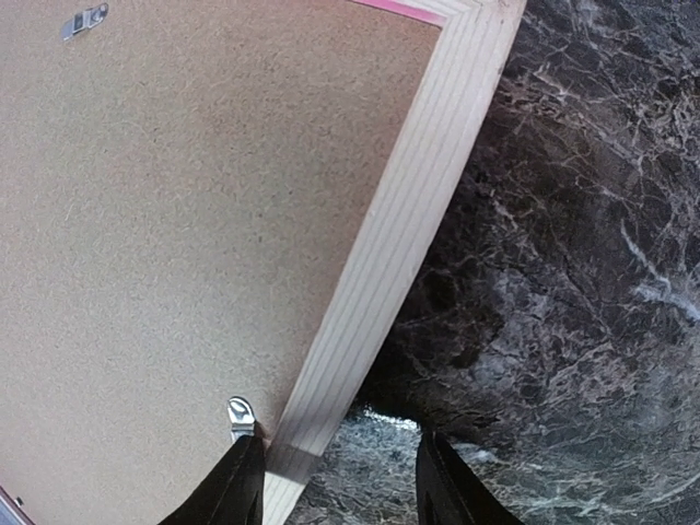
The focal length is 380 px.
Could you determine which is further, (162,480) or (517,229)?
(162,480)

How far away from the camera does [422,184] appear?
3.25 inches

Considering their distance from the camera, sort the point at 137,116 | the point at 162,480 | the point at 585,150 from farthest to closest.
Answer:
the point at 162,480, the point at 137,116, the point at 585,150

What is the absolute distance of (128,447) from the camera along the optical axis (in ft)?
0.406

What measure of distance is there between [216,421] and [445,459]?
74 millimetres

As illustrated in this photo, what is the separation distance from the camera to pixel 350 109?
0.294ft

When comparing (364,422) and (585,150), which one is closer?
(585,150)

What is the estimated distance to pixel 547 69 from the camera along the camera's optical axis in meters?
0.077

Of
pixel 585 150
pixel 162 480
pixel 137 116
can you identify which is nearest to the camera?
pixel 585 150

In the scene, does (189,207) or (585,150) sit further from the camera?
(189,207)

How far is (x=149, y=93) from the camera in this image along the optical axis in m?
0.099

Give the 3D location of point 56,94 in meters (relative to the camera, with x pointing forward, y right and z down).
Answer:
(0.105, -0.109, -0.065)

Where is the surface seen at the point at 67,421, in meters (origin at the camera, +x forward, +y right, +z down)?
(0.130, -0.126, 0.073)

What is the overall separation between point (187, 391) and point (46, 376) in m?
0.084

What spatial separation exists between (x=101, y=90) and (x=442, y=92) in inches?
4.34

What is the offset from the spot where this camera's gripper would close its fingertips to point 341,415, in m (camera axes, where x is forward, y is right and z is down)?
(0.004, 0.000, -0.010)

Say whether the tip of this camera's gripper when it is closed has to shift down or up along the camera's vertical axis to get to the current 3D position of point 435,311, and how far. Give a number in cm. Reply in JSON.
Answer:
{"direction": "up", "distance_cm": 3.9}

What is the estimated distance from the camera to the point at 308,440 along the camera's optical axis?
0.329 ft

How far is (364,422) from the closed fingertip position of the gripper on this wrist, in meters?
0.016

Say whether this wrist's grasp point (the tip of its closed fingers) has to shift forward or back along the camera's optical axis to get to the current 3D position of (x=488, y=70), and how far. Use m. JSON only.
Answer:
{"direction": "back", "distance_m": 0.019}

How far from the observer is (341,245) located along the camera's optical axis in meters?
0.095

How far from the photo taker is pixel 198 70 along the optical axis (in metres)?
0.095

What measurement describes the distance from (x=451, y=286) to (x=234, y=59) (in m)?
0.086

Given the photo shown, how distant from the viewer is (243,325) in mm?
103

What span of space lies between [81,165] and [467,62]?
12.5 cm

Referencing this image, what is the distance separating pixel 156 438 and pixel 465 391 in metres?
0.110

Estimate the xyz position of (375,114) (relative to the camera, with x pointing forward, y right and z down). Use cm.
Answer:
(8.9, 0.9, -3.7)
